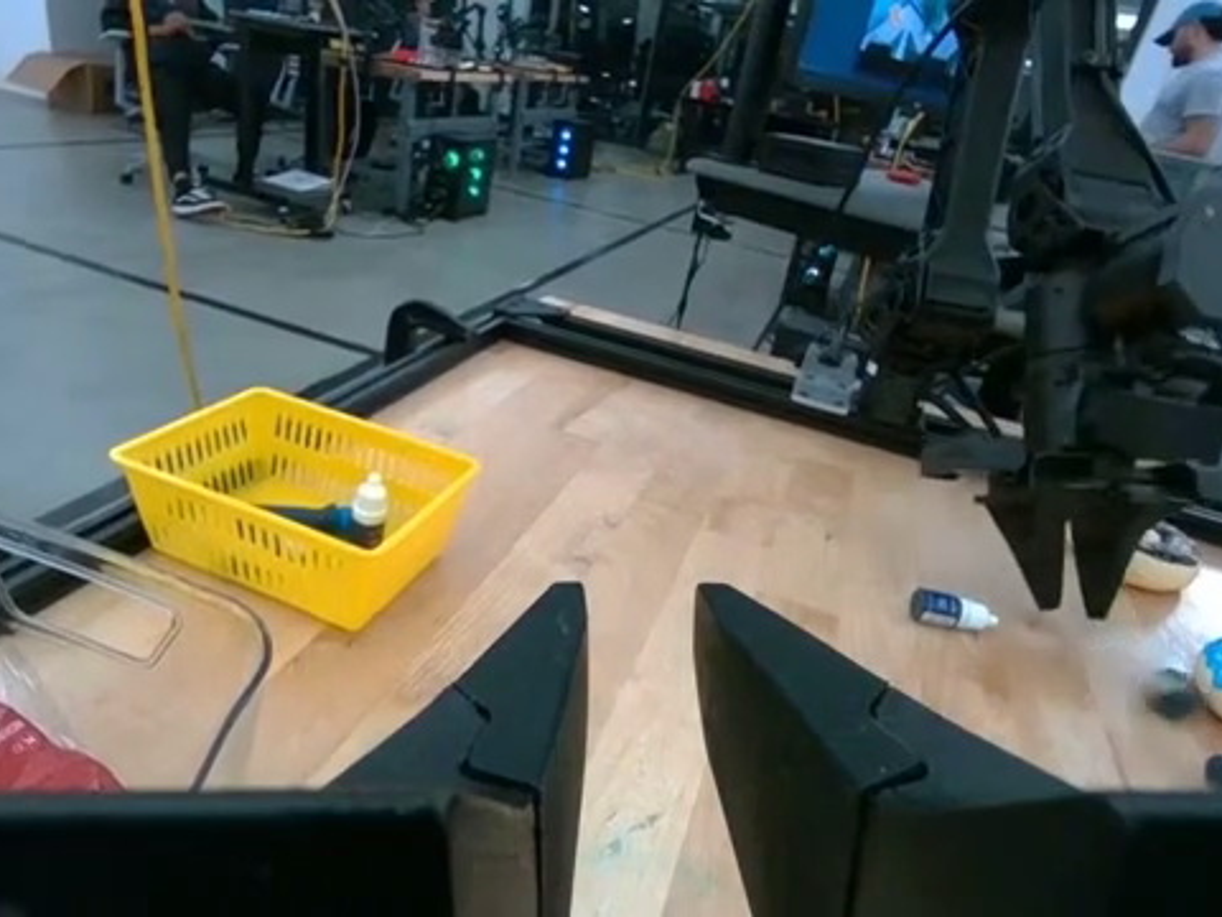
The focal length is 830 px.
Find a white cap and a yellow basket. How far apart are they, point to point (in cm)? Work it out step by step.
White cap: pixel (370, 505), depth ≈ 42.8 cm
Yellow basket: pixel (268, 449), depth ≈ 48.9 cm
Offset across the image ≈ 8.1 cm
Depth offset = 48.9 - 42.8 = 6.1 cm
Straight-line distance = √(offset across the image² + depth offset²) = √(8.1² + 6.1²) = 10.1 cm
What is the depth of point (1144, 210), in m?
0.480
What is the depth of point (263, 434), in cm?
48.5
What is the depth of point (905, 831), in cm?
5.4
